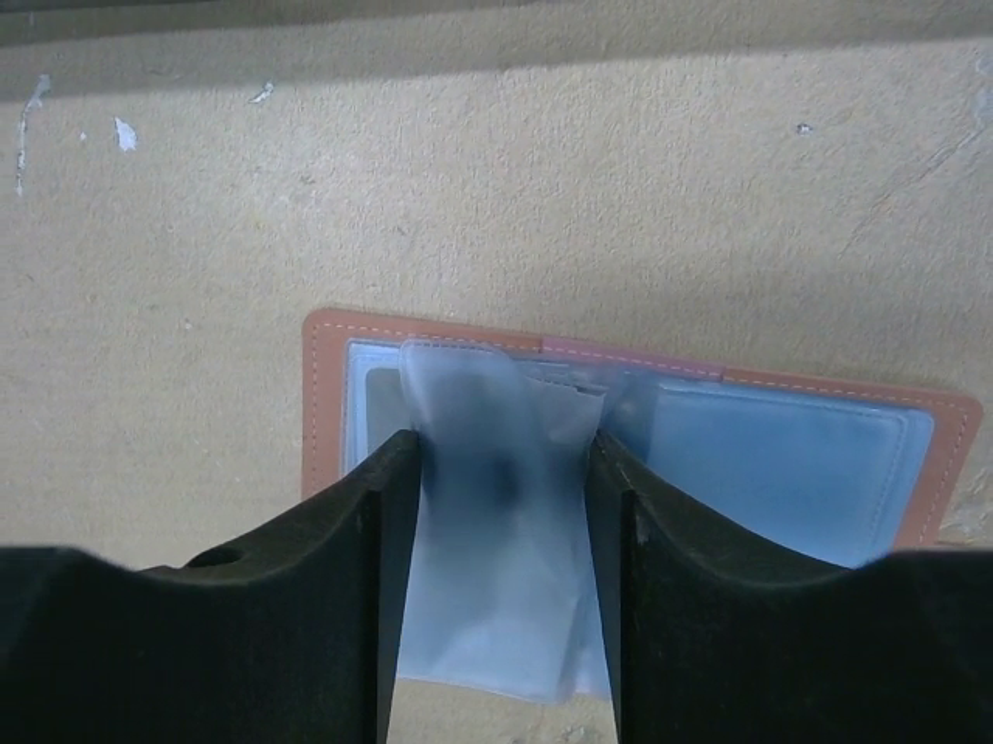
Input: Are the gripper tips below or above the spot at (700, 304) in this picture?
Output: below
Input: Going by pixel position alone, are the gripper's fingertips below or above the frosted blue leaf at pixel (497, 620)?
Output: above
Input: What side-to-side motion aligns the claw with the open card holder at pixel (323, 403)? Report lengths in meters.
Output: left 0.047 m
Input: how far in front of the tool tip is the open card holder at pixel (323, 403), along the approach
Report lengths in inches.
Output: 0.5 in
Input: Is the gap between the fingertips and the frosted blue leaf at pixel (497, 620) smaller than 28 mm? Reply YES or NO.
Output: NO
